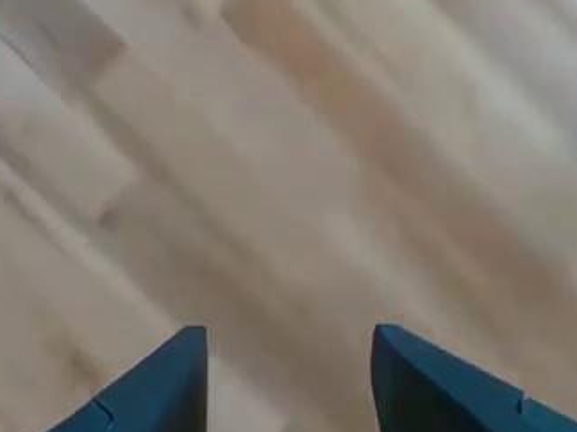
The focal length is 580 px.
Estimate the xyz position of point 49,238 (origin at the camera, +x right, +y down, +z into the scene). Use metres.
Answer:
(-0.121, 0.011, 0.284)

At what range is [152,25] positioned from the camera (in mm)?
305

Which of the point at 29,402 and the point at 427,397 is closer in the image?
the point at 427,397

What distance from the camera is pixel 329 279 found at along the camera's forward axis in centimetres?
30.9

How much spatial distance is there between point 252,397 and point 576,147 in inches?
9.04

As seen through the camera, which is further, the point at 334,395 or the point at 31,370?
the point at 334,395

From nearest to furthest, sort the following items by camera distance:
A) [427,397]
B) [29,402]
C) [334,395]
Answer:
[427,397] < [29,402] < [334,395]

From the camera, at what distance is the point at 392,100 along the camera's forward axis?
0.326 metres

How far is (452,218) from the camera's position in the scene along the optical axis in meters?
0.326

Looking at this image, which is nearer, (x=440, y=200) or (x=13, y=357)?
(x=13, y=357)

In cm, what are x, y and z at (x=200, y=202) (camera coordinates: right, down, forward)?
(-4.6, -0.7, 30.0)

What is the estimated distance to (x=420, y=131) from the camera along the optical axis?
327 millimetres

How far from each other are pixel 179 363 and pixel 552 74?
32.6cm

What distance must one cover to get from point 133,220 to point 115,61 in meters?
0.083

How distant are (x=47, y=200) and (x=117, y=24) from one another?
0.099 metres

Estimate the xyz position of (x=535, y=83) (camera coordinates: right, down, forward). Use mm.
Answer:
(138, -75, 343)

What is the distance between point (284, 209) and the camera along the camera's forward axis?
1.012ft

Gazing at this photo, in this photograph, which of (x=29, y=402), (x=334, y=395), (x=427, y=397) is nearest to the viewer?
(x=427, y=397)

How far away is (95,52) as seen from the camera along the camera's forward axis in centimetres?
29.8

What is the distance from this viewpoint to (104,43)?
0.299m

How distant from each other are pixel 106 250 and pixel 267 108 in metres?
0.113

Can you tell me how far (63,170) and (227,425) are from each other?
15.6 centimetres

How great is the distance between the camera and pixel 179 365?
0.083 meters
